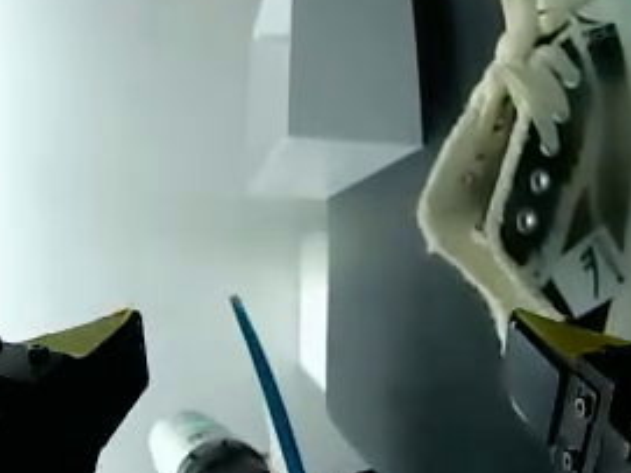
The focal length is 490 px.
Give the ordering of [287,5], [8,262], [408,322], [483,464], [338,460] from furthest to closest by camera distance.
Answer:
1. [338,460]
2. [8,262]
3. [287,5]
4. [408,322]
5. [483,464]

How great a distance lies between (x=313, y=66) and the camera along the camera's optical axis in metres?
0.465

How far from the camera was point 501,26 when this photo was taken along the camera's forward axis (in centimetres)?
34.0

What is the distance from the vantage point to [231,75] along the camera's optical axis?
1693 millimetres

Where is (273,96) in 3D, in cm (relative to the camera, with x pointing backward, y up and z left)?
(-78.1, 22.8, 7.0)

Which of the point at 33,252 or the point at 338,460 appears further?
the point at 338,460

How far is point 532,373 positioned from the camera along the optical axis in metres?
0.098

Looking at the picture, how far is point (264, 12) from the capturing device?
29.00 inches

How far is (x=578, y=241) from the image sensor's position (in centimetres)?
20.0

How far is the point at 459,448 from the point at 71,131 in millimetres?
1616

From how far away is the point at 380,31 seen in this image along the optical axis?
488mm

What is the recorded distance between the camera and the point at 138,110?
1.618 meters

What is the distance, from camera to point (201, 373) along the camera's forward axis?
1.675 m

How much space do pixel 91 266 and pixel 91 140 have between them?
43.8 cm

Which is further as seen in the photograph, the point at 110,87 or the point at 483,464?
the point at 110,87

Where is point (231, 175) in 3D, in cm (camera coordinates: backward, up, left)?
(-170.1, 20.9, 29.5)

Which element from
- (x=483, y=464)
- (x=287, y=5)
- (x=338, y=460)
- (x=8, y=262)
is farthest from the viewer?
(x=338, y=460)

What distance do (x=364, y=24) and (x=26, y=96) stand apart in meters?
1.530

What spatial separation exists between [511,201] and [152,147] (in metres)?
1.603

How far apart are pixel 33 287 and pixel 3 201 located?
32.3 cm

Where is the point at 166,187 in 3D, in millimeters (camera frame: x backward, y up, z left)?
(-1647, 159, 516)

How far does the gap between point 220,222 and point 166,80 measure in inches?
21.36

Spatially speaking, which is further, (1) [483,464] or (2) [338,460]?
(2) [338,460]
